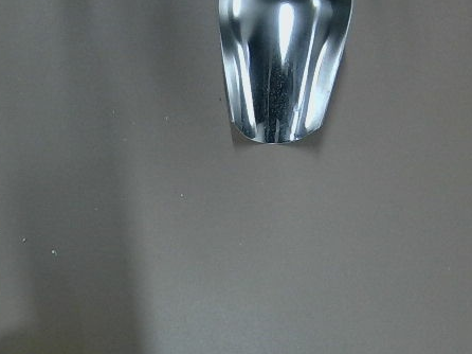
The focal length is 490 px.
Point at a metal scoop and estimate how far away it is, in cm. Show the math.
Position in the image: (285, 9)
Endpoints: (221, 41), (344, 41)
Span in the image = 344 - 221 = 123 px
Actual span ~ 9.1 cm
Depth = focal length * actual span / span in the image = 490 * 9.1 / 123 = 36.3 cm
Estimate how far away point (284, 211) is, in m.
0.391
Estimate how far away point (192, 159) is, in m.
0.394
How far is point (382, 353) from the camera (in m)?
0.388
